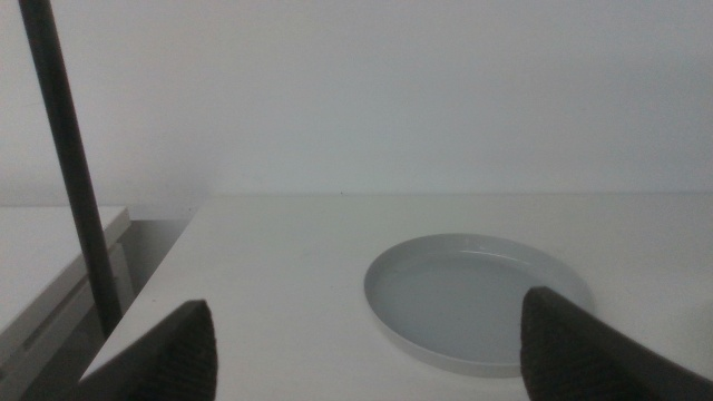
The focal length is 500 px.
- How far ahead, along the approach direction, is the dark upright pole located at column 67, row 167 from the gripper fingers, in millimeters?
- 275 millimeters forward.
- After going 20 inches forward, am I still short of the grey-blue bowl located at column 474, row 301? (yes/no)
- no
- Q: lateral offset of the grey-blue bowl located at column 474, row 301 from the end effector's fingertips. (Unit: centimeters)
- About 9.4 centimeters to the right, I think.
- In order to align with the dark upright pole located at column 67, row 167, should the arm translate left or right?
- My answer: left.
